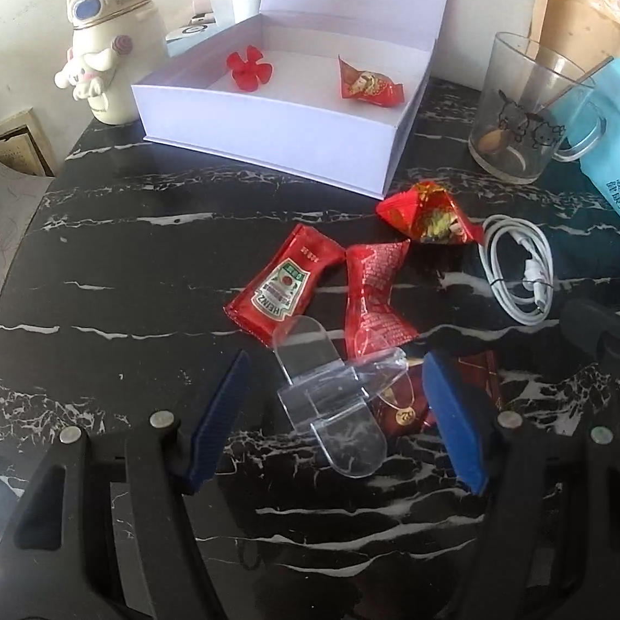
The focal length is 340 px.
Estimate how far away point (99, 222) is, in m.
0.205
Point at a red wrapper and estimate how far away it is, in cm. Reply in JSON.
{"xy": [374, 328], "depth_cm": 16.1}
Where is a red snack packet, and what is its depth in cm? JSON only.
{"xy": [283, 288], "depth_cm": 17.7}
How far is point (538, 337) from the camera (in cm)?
17.7
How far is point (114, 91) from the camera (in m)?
0.231
